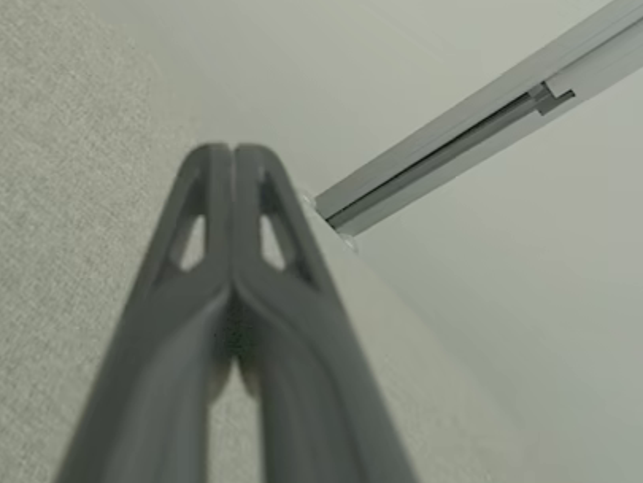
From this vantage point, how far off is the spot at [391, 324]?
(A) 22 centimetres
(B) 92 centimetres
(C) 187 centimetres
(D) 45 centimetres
D
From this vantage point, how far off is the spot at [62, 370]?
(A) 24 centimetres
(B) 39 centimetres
A
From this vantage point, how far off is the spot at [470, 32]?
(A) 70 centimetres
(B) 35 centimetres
A
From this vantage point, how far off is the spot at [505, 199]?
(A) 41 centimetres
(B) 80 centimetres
B
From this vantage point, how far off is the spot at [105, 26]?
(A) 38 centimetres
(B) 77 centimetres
A
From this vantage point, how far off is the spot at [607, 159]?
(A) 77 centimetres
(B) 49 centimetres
A
